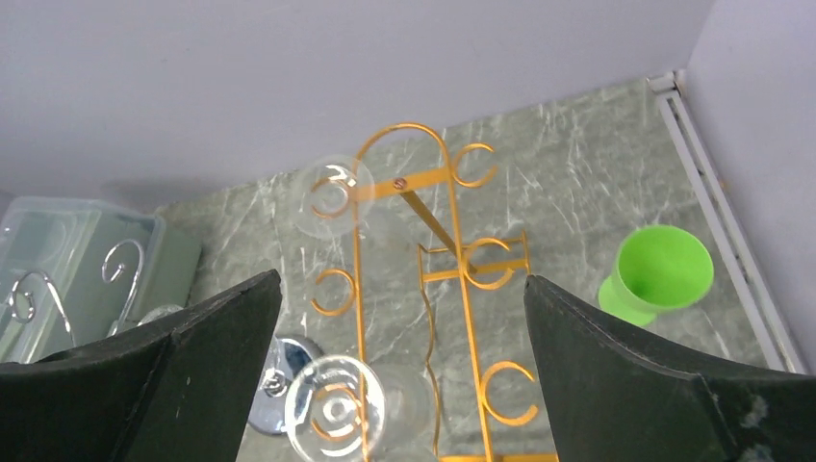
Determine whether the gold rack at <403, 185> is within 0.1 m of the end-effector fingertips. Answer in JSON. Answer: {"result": false}
